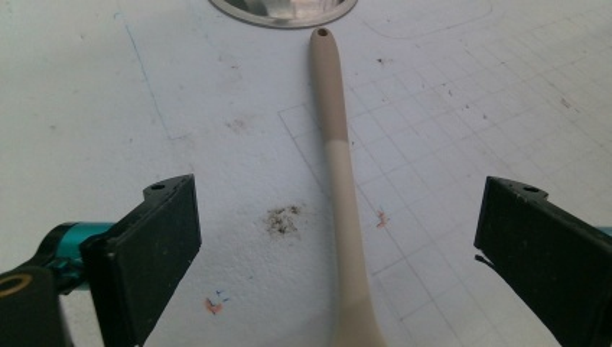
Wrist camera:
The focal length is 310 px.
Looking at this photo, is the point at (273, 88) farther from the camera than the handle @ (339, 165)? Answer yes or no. Yes.
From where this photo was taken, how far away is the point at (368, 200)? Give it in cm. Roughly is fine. 18 centimetres.
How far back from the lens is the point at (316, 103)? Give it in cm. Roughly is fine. 22 centimetres.
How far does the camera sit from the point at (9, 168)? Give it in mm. 177 millimetres.
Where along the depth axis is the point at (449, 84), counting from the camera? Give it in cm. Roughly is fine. 24 centimetres.
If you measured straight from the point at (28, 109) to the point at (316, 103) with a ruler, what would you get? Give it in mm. 187 millimetres.
